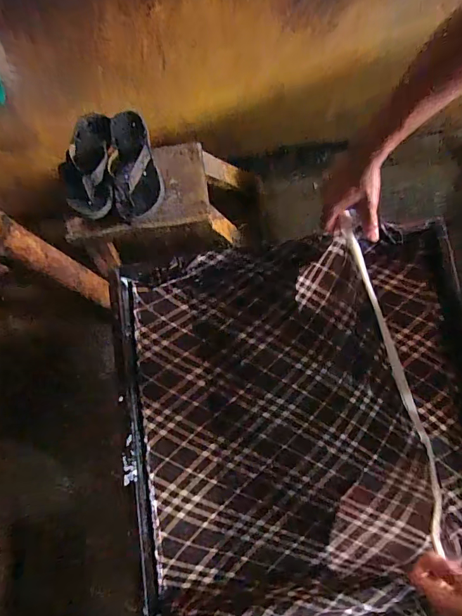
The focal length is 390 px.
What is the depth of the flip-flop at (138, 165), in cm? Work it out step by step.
Edges: (125, 111), (140, 217)
Real size ≈ 24.4 cm
Size in pixels = √((140 - 125)² + (217 - 111)²) = 107 px
Depth = focal length × real size / size in pixels = 390 × 24.4 / 107 = 88.9 cm
